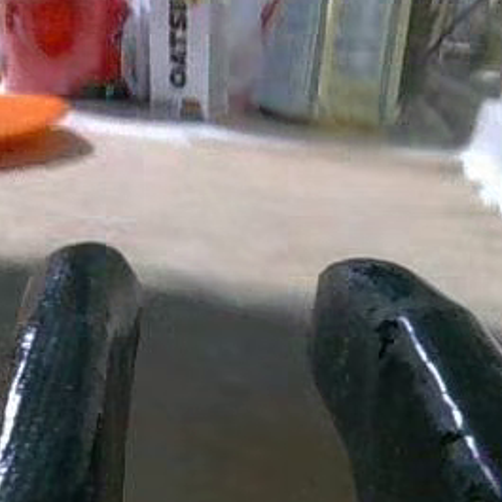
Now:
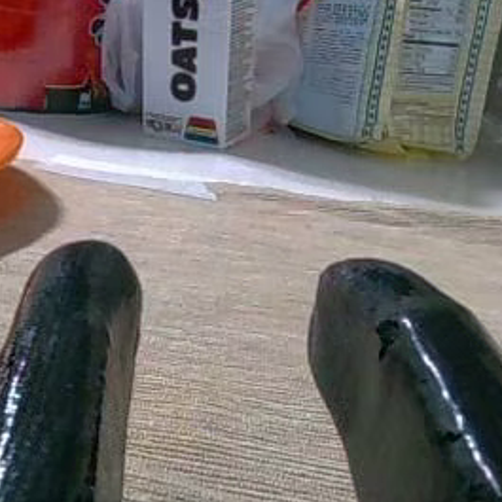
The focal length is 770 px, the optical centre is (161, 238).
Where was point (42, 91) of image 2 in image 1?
[79, 84]
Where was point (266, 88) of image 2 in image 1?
[239, 79]
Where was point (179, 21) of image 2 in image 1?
[174, 32]
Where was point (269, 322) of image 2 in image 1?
[205, 191]
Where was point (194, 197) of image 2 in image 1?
[179, 146]
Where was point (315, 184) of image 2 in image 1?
[265, 141]
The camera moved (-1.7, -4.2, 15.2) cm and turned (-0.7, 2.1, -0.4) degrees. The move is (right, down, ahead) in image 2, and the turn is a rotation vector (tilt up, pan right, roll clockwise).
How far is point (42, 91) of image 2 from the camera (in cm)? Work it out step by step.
In image 1: (79, 84)
Lens distortion: small
Corrected for the turn = (79, 84) rotated by (0.7, -2.1, 0.4) degrees = (51, 73)
Disparity in y = 73 - 91 = -18 px
Pixels from centre = 73 - 238 = -165 px
Depth = (focal length · move down - pixels from centre · move ahead) / disparity = (770 · (-4.2) - (-165) · 15.2) / (-18) = (-3234 - (-2508)) / (-18) = -726 / (-18) = 40.3 cm
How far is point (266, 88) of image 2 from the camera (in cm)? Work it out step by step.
In image 1: (239, 79)
Lens distortion: small
Corrected for the turn = (239, 79) rotated by (0.7, -2.1, 0.4) degrees = (212, 70)
Disparity in x = 212 - 266 = -54 px
Pixels from centre = 212 - 161 = 51 px
Depth = (focal length · move right - pixels from centre · move ahead) / disparity = (770 · (-1.7) - 51 · 15.2) / (-54) = (-1309 - 775.2) / (-54) = -2084.2 / (-54) = 38.6 cm
